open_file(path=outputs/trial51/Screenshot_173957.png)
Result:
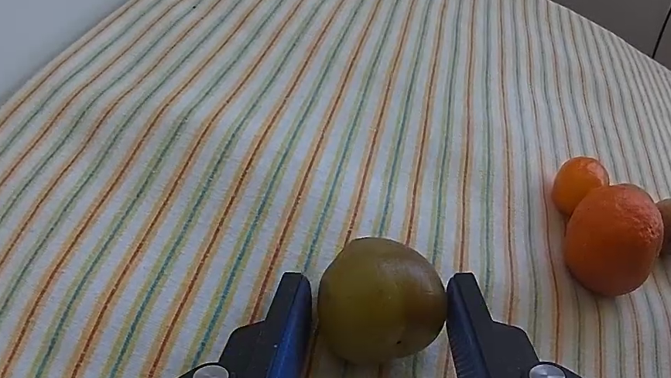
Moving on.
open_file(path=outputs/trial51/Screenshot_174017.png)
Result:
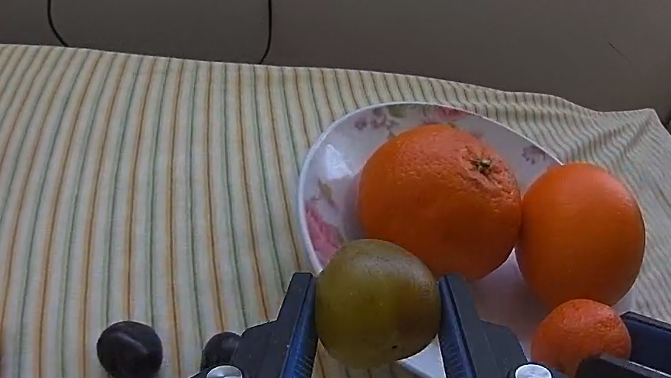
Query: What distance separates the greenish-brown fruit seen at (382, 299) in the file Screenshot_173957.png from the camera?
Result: 0.102 m
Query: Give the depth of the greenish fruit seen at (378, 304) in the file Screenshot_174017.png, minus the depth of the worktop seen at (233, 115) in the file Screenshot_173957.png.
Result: -0.061 m
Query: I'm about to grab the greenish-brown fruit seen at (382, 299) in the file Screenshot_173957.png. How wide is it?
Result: 0.030 m
